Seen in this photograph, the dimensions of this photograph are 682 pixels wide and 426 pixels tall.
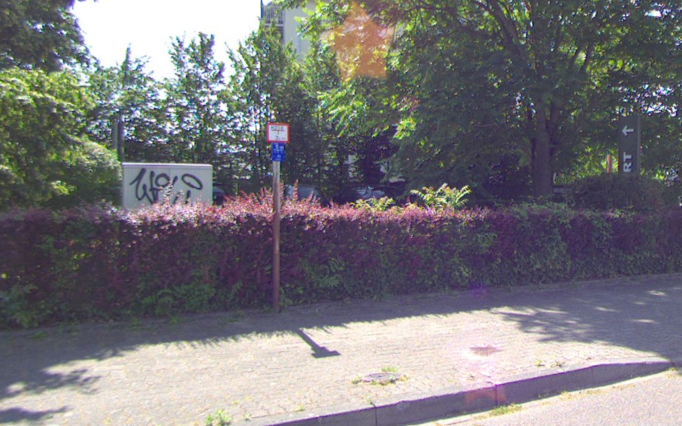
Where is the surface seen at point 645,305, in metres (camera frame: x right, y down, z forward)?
(3.96, 1.16, 7.96)

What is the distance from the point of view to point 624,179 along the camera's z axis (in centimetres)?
1106

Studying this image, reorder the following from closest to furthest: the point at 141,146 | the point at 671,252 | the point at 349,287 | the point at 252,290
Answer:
the point at 252,290 < the point at 349,287 < the point at 671,252 < the point at 141,146

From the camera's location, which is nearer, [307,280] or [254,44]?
[307,280]

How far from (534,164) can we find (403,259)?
355 inches

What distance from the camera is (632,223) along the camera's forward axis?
33.2 feet

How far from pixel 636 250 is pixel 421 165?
5.95 m

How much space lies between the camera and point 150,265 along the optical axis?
7078mm

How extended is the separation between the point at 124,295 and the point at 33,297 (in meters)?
0.78

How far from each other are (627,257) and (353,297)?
503cm

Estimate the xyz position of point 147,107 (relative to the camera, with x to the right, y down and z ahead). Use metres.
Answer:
(-8.47, -4.55, 30.44)

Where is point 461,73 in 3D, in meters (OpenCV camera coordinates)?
(2.52, -2.81, 13.20)

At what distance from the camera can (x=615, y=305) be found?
25.6 feet

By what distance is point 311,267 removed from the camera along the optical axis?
25.8 ft

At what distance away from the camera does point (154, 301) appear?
7.02 meters

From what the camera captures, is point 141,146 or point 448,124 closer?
point 448,124

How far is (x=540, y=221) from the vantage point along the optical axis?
926 cm

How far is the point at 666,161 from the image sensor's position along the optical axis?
28.2m

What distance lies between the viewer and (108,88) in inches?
1211

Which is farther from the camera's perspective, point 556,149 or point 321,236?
point 556,149

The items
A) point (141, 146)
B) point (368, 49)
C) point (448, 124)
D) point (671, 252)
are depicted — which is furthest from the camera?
point (141, 146)

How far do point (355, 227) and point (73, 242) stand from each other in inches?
117

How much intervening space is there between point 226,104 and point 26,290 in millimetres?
24164
